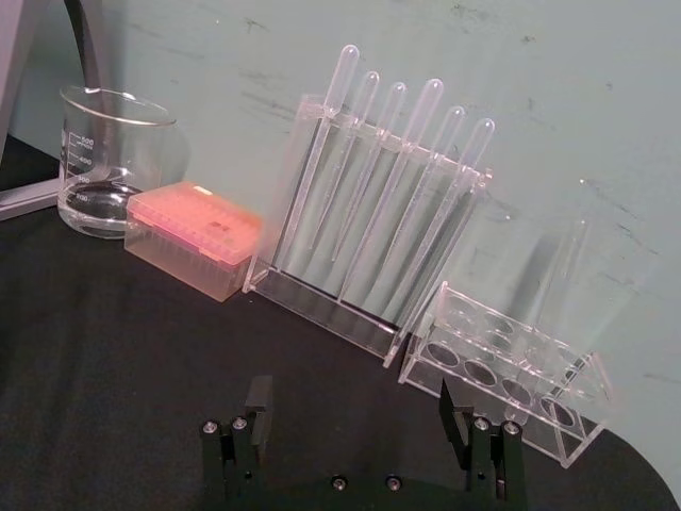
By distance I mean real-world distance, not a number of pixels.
Between point x=339, y=275 and point x=167, y=256, what's the distance?
=> The Euclidean distance from point x=339, y=275 to point x=167, y=256 measures 0.169 meters.
Would point x=402, y=143 be more than 0.6 meters from the camera in this shot? Answer yes or no.
=> no
Find the depth of point x=564, y=159.
=> Seen from the camera, point x=564, y=159 lies at a depth of 0.343 meters.
